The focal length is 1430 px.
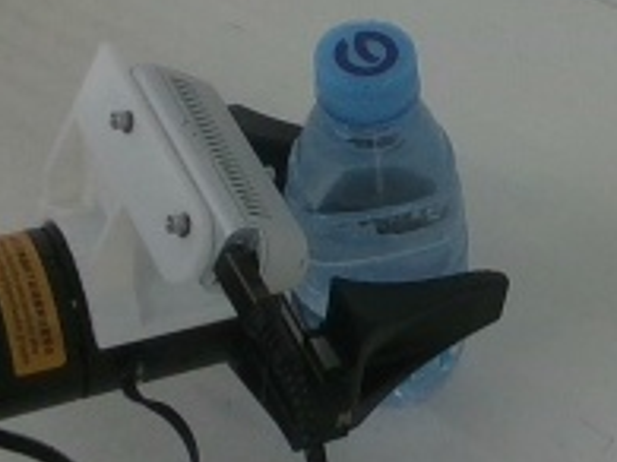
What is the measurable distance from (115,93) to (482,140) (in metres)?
0.25

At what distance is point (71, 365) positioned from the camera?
17.35 inches

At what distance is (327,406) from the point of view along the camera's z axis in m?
0.44

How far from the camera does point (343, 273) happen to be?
478mm

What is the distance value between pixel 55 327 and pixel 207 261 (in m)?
0.06

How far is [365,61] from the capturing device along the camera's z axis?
428mm

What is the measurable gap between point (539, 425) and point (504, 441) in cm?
1.5

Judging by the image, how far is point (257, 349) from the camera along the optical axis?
0.43 meters

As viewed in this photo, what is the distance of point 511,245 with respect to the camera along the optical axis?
604mm

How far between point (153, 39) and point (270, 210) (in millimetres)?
304

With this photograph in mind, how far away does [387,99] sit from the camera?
0.43 meters

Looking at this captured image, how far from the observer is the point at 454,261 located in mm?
496

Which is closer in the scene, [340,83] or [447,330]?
[340,83]

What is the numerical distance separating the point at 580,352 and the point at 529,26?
18.7 cm

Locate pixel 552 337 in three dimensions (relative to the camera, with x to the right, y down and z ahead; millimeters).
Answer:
(98, 43, 574)

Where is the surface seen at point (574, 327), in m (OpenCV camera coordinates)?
(0.108, 0.040, 0.576)

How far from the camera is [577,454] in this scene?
1.770 feet

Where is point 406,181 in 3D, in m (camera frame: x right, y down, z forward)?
(0.031, -0.016, 0.457)

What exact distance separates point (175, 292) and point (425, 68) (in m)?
0.27
